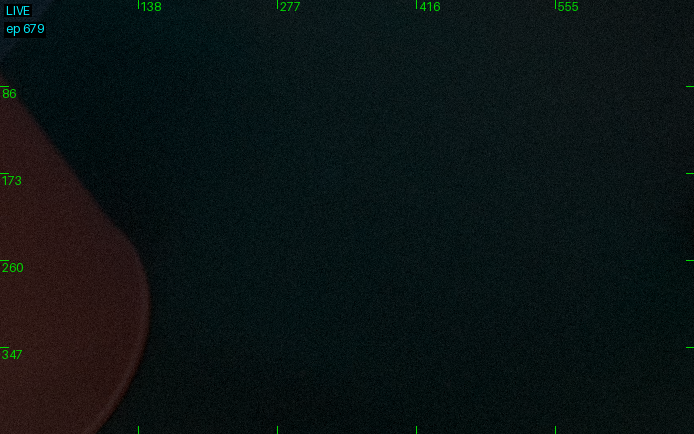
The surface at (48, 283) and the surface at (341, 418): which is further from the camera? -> Checking the surface at (48, 283) against the surface at (341, 418), the farther from the camera turns out to be the surface at (341, 418).
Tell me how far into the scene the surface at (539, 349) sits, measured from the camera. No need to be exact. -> The surface at (539, 349) has a depth from the camera of 17 cm.
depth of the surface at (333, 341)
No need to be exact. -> The distance between the lens and the surface at (333, 341) is 18 cm.
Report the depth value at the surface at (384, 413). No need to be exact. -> In camera coordinates, the surface at (384, 413) has a depth of 17 cm.
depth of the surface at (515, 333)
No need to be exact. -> In this image, the depth of the surface at (515, 333) is roughly 18 cm.
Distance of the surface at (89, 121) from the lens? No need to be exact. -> The depth at the surface at (89, 121) is 23 cm.
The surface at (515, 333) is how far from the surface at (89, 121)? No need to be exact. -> The real-world distance between the surface at (89, 121) and the surface at (515, 333) is approximately 18 cm.
